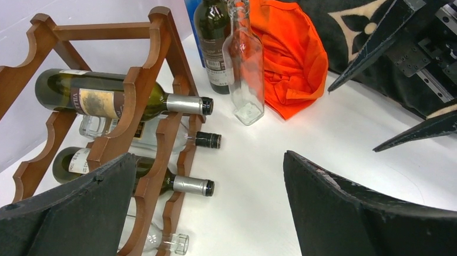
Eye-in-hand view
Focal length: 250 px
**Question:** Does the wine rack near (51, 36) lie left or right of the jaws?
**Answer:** left

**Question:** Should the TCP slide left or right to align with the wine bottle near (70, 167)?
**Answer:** left

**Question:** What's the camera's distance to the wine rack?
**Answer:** 15.9 inches

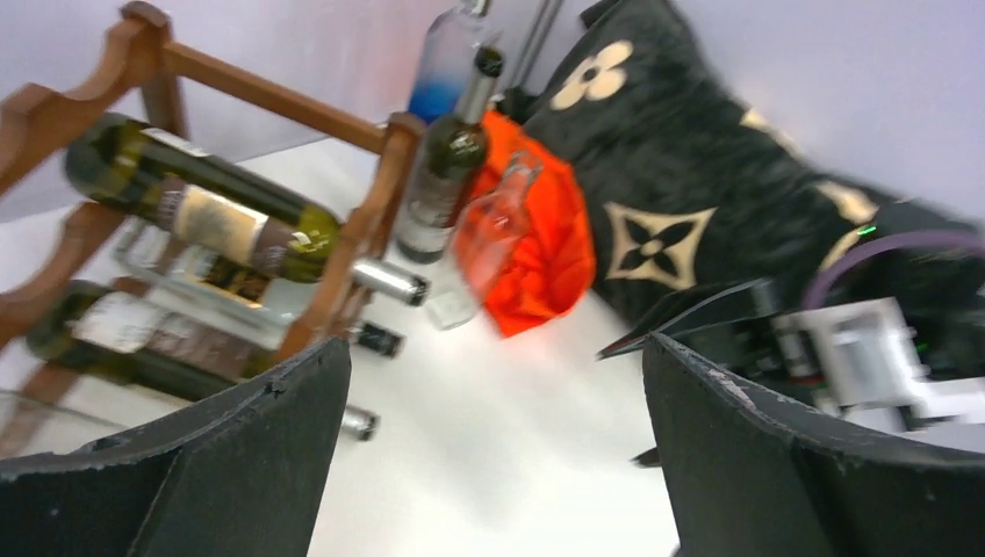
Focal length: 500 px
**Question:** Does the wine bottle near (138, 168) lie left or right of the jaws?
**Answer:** left

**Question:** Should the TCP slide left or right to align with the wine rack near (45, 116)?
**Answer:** left

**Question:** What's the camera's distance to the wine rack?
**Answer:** 12.1 inches

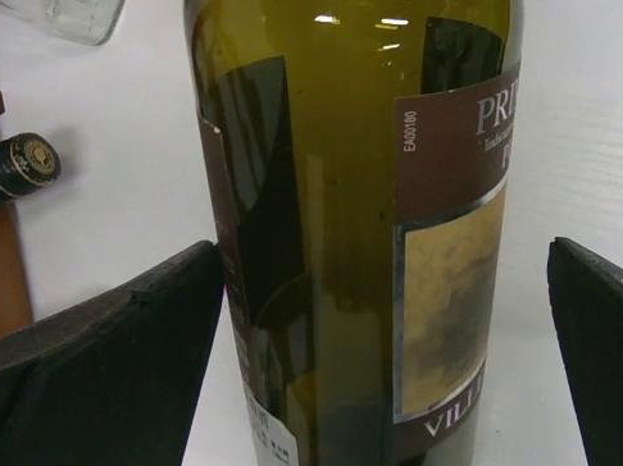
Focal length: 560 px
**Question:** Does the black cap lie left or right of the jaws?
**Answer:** left

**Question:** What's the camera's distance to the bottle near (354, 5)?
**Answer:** 3.7 inches

